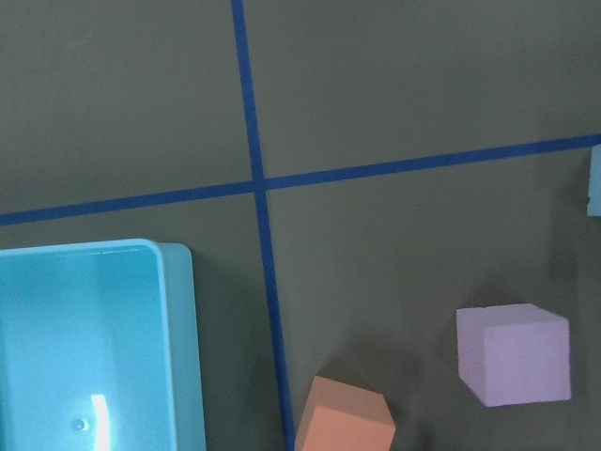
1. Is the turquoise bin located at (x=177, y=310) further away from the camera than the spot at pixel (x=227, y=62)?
No
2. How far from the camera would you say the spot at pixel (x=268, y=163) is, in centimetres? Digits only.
38.0
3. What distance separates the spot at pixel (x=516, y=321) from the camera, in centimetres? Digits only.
33.1
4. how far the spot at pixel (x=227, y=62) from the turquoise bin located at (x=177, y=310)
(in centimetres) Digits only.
21.4
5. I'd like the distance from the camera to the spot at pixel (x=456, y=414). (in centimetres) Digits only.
38.3
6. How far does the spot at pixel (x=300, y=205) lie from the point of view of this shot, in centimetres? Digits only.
38.0
